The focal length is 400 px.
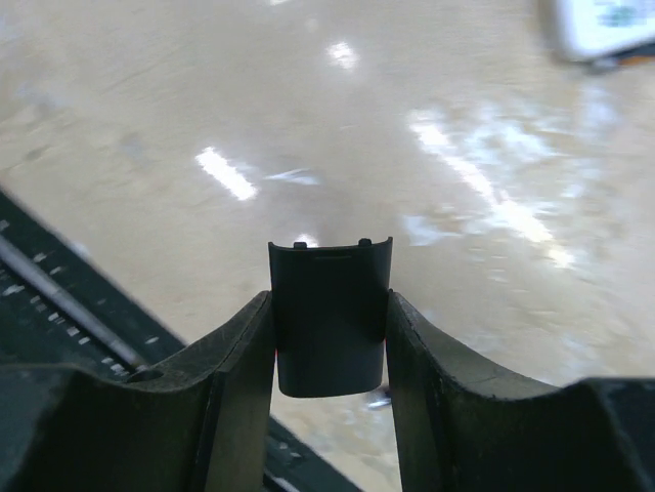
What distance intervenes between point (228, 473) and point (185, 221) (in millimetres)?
167

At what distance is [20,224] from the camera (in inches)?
9.28

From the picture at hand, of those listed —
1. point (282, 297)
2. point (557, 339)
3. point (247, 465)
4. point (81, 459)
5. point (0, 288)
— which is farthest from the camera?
point (0, 288)

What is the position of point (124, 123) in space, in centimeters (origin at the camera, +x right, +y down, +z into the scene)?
(-11.4, -7.0, 21.6)

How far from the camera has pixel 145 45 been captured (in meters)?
0.21

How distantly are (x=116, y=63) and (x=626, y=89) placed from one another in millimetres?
255

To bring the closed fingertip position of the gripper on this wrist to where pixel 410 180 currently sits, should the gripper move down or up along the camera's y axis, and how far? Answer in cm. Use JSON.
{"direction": "up", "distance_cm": 5.4}

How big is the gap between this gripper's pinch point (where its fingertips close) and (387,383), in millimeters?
100

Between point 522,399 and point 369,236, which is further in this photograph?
point 369,236

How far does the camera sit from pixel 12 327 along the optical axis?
243mm

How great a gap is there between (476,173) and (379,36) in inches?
3.25

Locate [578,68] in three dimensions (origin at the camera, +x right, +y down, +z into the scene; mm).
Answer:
(115, -87, 188)

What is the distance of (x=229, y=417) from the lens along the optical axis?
0.08 metres

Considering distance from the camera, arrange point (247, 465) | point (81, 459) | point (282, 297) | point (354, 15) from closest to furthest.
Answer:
point (81, 459)
point (247, 465)
point (282, 297)
point (354, 15)

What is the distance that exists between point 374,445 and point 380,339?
129mm

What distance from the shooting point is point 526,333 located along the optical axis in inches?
8.50

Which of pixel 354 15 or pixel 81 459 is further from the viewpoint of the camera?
pixel 354 15

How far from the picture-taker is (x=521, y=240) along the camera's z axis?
8.14 inches

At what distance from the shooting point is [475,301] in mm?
215

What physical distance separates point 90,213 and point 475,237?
214 mm

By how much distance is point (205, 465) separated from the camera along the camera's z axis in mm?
67

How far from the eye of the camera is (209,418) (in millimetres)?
67

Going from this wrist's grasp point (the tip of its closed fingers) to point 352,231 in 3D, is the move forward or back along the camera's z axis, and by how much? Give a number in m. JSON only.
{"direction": "forward", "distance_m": 0.065}

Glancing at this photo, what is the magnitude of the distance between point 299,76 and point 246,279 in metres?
0.11

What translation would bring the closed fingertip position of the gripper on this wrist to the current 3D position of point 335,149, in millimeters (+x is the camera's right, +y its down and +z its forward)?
(1, -71, 58)

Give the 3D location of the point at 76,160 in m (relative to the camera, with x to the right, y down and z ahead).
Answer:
(-0.145, -0.051, 0.223)

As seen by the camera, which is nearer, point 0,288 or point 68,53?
point 68,53
